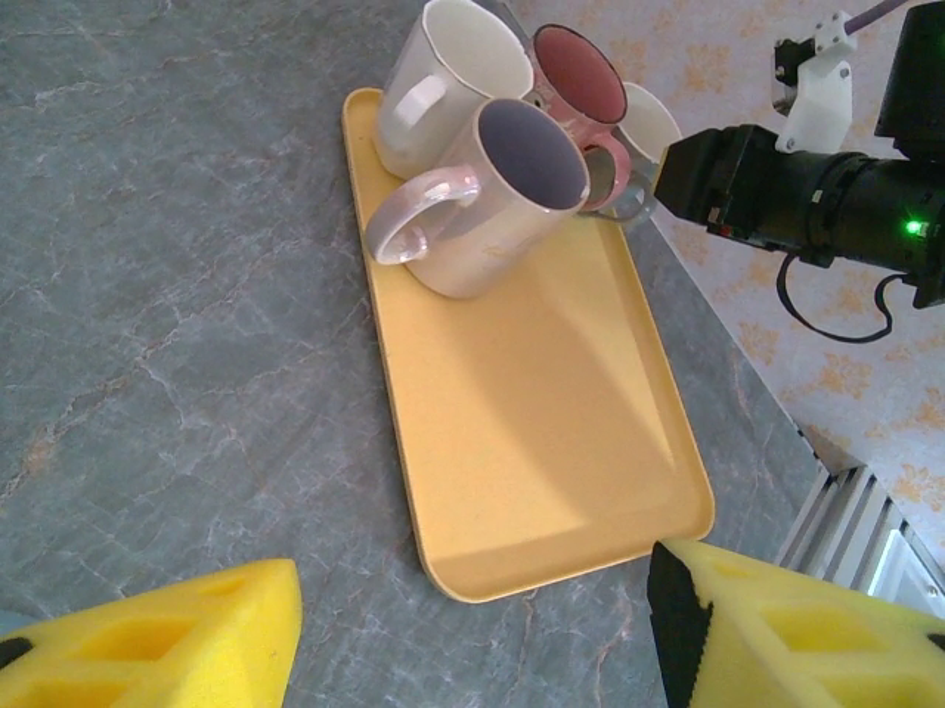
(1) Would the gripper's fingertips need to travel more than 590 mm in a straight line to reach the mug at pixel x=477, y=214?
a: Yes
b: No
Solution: b
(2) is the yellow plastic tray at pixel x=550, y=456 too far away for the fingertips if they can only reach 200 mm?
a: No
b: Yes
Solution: b
